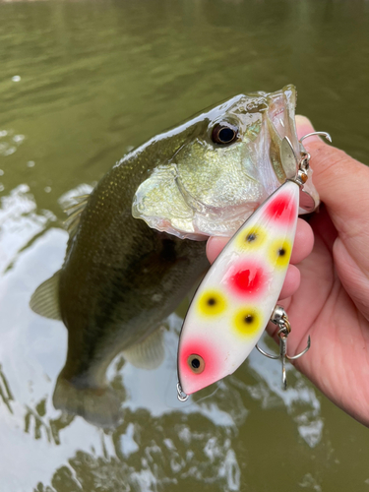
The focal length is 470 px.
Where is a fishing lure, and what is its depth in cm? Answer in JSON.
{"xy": [244, 289], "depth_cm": 18.1}
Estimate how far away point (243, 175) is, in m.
0.200
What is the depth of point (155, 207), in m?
0.206
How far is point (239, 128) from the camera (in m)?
0.201
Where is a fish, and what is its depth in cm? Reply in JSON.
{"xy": [156, 239], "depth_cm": 23.2}
